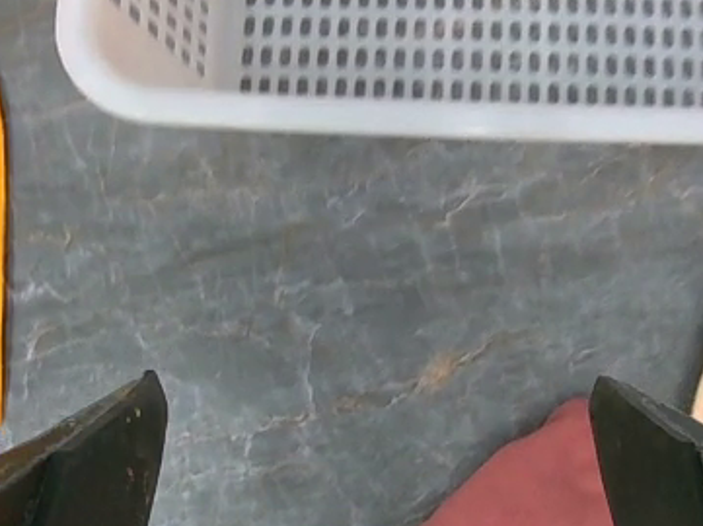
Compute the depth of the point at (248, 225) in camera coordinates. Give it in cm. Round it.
38
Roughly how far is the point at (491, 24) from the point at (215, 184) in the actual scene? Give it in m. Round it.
0.16
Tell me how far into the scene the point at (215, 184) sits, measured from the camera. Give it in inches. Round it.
15
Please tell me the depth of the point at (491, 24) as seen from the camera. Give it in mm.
388
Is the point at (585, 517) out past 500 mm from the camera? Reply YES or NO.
NO.
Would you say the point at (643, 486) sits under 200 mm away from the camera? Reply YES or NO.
YES.
